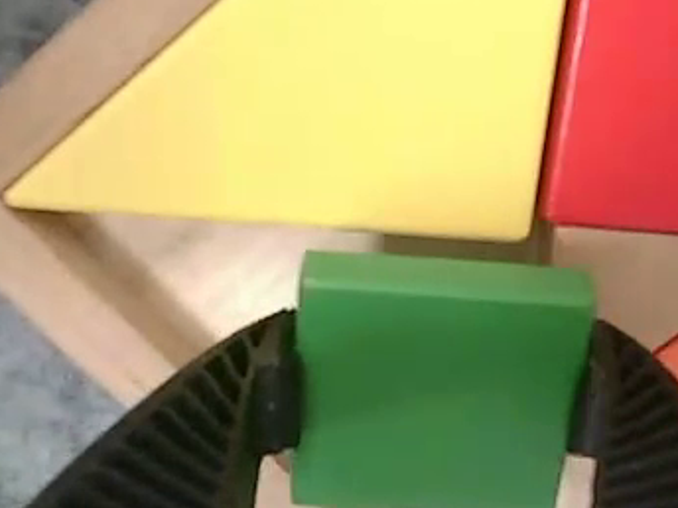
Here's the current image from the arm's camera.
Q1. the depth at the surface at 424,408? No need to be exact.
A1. 12 centimetres.

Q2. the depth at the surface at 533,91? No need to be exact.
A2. 11 centimetres.

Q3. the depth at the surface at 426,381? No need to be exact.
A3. 12 centimetres.

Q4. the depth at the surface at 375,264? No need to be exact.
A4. 11 centimetres.

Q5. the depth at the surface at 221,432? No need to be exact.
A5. 10 centimetres.

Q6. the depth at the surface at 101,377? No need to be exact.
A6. 13 centimetres.

